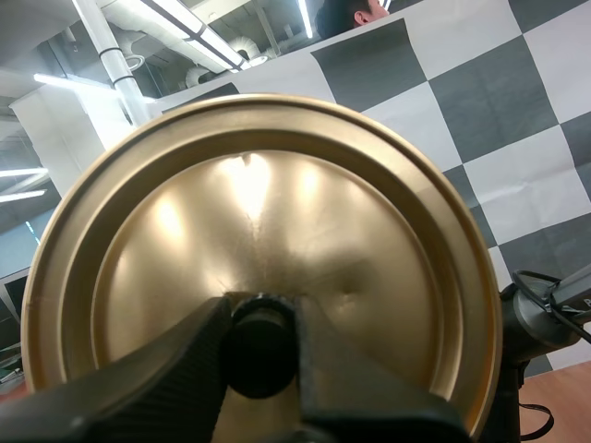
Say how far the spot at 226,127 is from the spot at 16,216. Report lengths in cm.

553.5

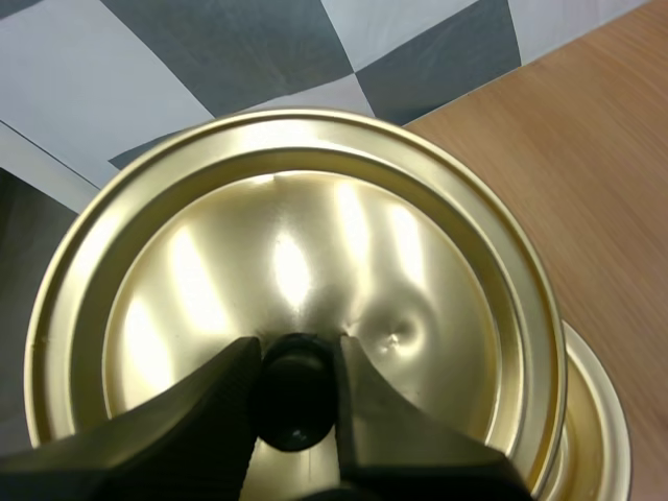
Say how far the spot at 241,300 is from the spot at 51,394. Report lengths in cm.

7.1

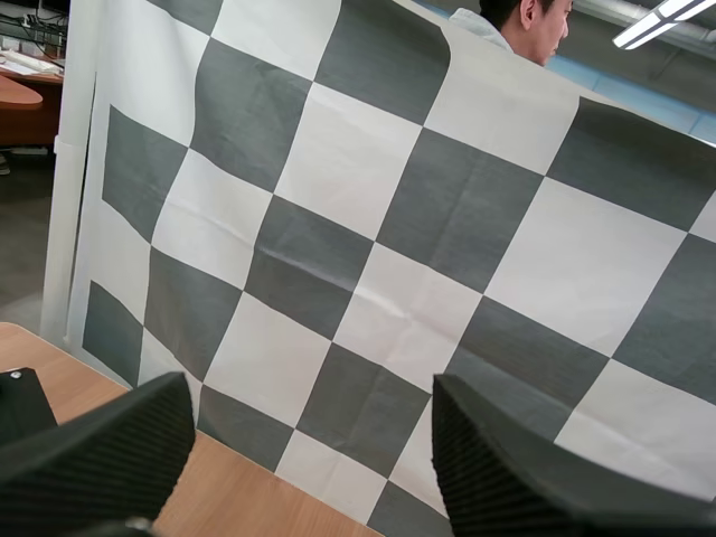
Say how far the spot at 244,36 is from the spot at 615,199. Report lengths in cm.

50.4

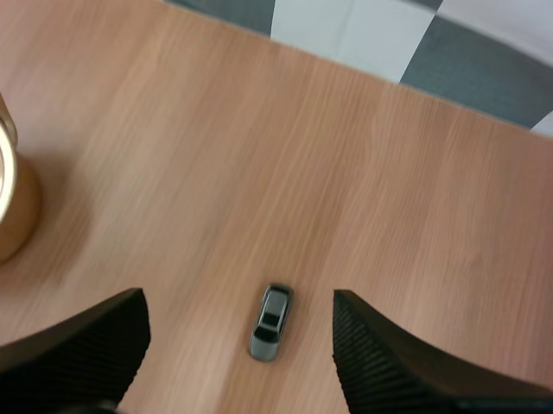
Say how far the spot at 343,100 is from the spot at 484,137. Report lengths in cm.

16.1

